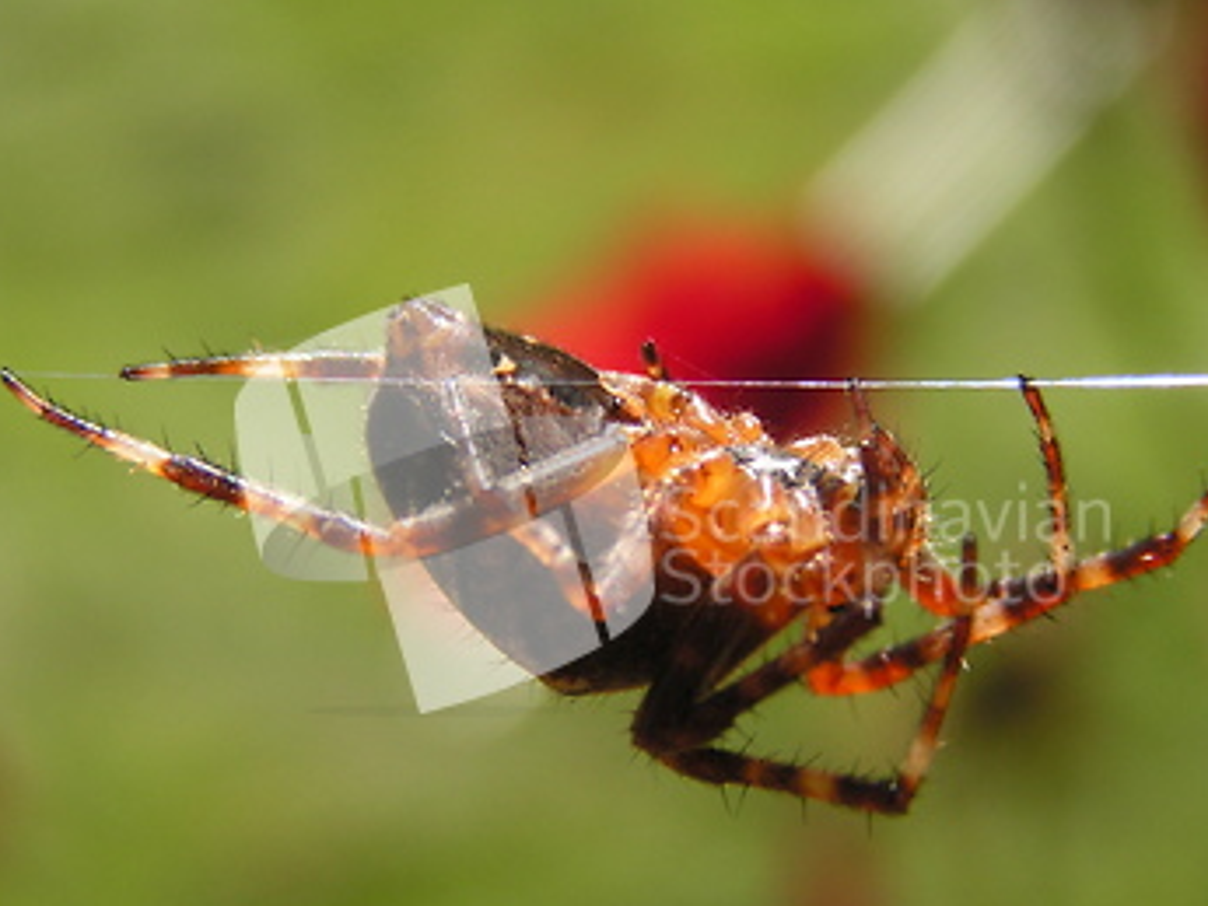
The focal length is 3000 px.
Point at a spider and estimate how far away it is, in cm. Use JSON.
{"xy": [684, 533], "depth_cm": 7.8}
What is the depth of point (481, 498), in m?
0.07
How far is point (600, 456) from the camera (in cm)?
7.5
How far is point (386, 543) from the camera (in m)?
0.07
